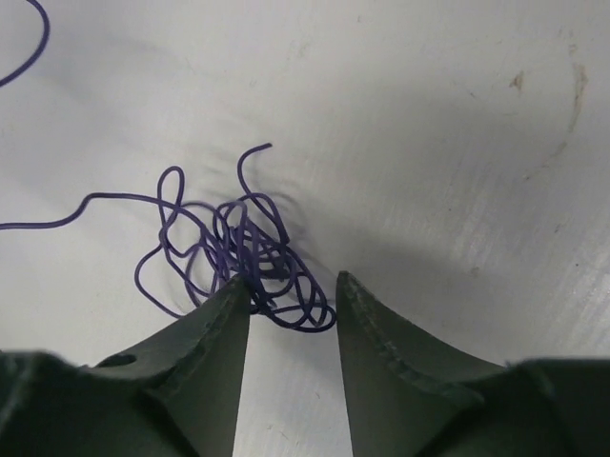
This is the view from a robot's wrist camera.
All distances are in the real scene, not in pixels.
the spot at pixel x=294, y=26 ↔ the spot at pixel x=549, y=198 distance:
0.111 meters
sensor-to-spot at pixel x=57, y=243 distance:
0.237 meters
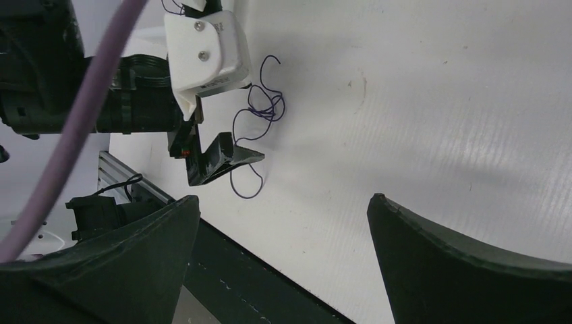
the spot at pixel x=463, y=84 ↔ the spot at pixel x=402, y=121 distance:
0.054 meters
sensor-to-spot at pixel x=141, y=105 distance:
0.220 meters
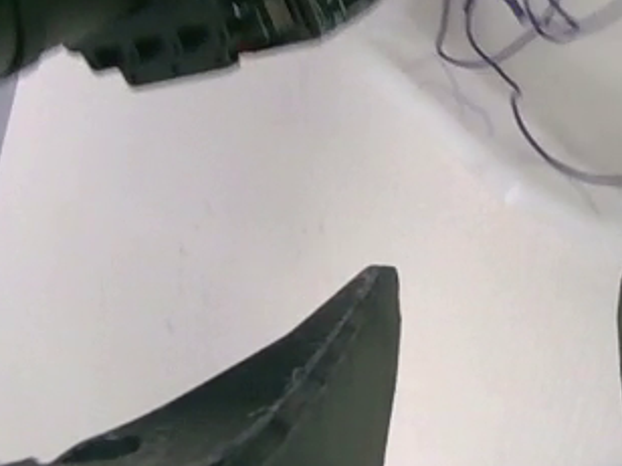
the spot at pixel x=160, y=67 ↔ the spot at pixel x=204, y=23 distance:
0.024 meters
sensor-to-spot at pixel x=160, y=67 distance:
0.239 meters
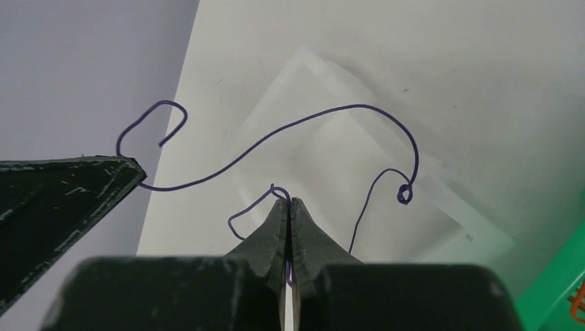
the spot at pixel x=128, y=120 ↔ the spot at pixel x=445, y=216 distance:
0.476 meters
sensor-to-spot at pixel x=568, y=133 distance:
0.173 meters
